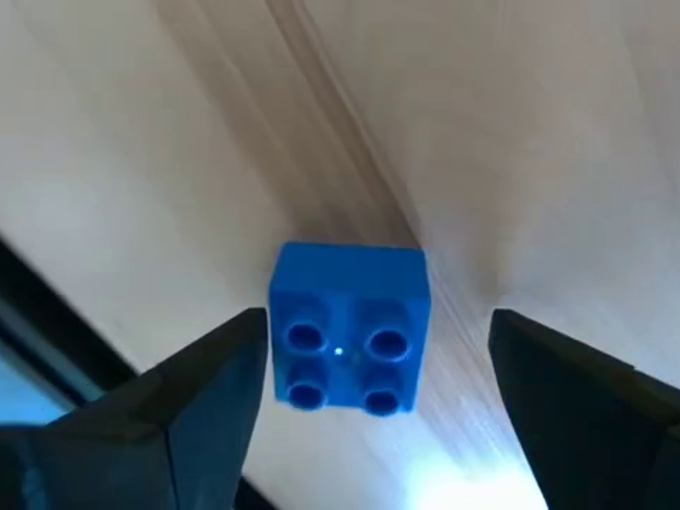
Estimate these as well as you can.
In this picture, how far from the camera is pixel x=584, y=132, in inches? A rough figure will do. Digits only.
4
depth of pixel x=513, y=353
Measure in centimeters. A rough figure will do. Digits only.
9
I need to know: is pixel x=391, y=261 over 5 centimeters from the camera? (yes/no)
yes
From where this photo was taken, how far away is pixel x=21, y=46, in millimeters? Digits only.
95
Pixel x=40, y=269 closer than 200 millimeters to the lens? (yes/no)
yes
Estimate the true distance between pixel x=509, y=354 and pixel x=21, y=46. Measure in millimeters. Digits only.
121
